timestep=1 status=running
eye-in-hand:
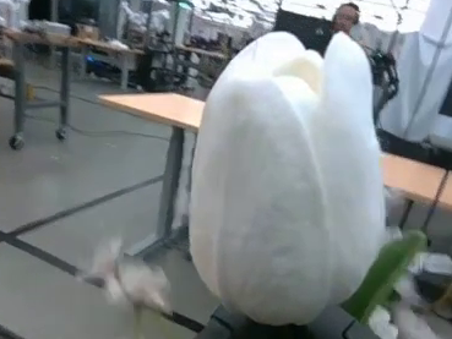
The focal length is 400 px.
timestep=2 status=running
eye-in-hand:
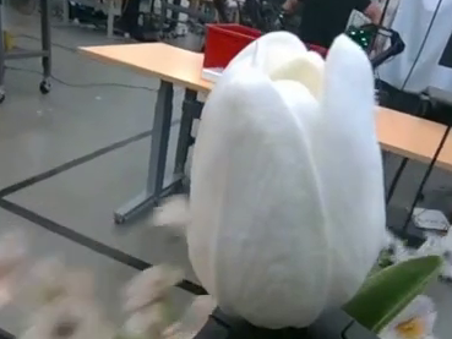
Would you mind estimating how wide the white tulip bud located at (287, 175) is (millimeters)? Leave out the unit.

39

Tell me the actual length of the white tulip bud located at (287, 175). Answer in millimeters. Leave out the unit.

64

